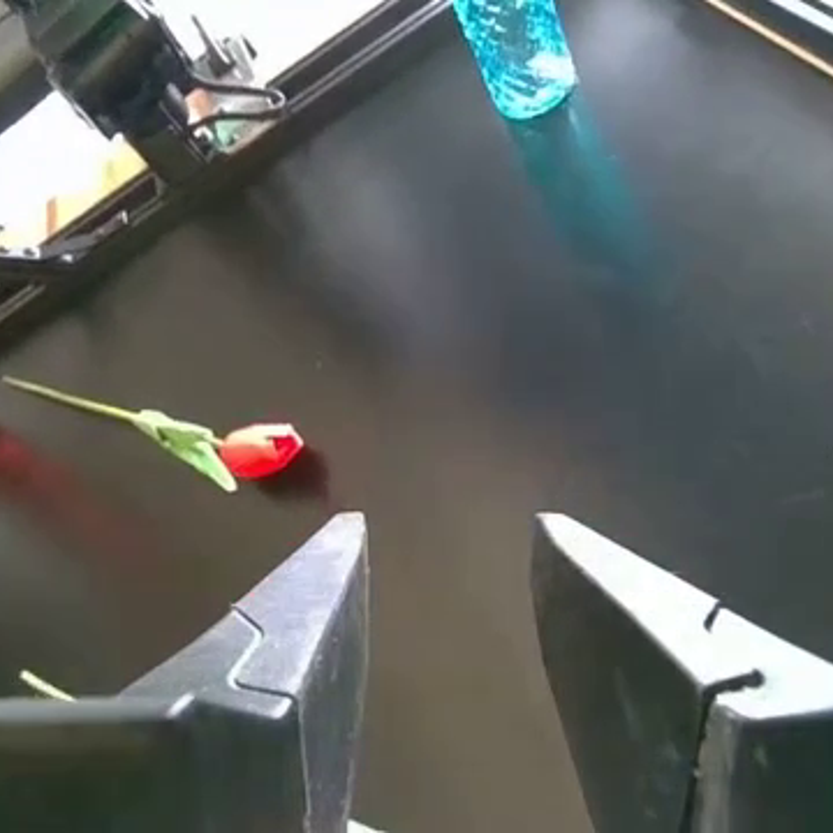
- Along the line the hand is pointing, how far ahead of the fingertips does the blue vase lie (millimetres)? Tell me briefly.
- Looks like 419 millimetres.
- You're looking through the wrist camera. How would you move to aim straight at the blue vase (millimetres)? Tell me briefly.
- Shift 77 millimetres right and 95 millimetres up.
